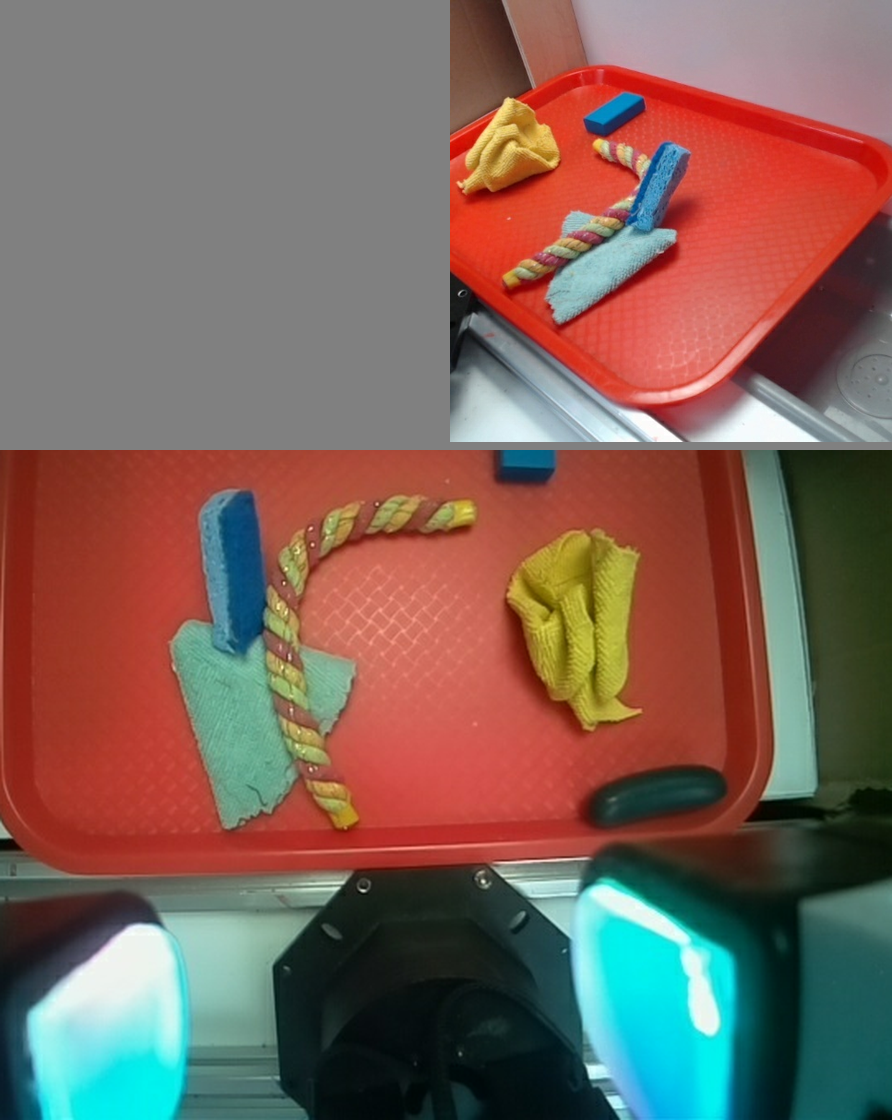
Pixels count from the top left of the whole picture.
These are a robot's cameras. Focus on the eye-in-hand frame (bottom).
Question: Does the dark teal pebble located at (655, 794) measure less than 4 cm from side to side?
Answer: Yes.

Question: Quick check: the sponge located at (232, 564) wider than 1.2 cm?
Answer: Yes.

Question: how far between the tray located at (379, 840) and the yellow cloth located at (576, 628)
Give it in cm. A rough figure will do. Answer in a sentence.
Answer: The direct distance between the tray located at (379, 840) and the yellow cloth located at (576, 628) works out to 14 cm.

